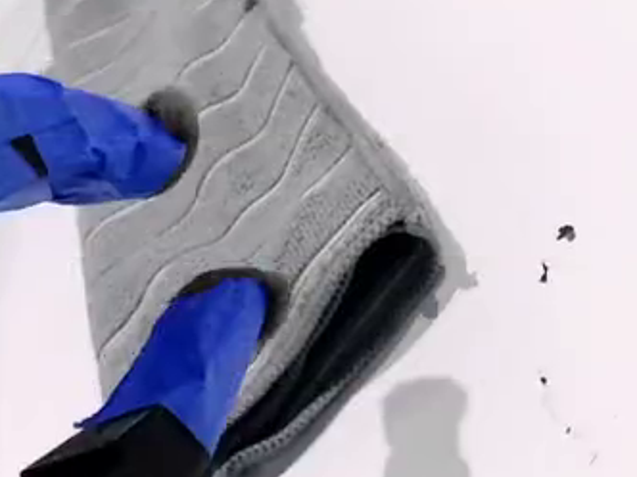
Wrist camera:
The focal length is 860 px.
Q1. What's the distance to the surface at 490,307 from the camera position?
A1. About 179 millimetres

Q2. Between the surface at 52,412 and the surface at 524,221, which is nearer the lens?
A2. The surface at 524,221

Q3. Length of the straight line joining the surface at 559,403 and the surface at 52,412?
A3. About 210 millimetres

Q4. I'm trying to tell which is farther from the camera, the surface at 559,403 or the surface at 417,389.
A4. The surface at 417,389

